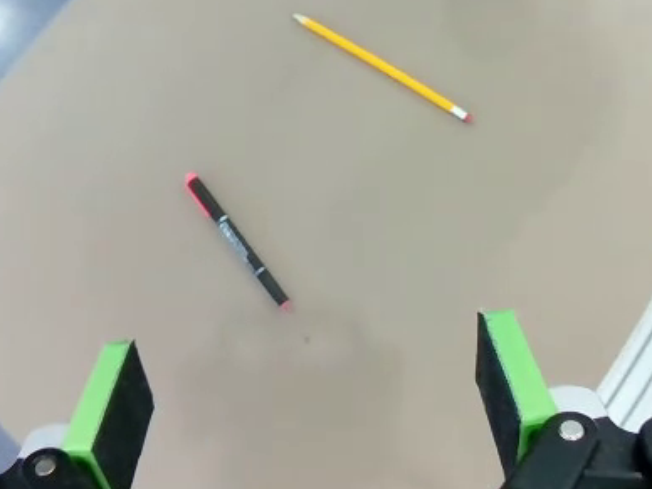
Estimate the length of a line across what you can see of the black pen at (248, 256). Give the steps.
Real size ≈ 14.0 cm
Endpoints: (186, 175), (289, 310)
Apparent size = √((289 − 186)² + (310 − 175)²) = 170 px
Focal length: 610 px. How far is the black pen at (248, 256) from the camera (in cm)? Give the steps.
Depth = focal length × real size / apparent size = 610 × 14.0 / 170 = 50.2 cm
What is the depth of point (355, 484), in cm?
44.5
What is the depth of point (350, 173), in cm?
50.5
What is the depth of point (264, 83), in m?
0.53
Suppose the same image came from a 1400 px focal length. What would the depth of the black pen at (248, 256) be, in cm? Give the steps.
Depth = focal length × real size / apparent size = 1400 × 14.0 / 170 = 115.3 cm
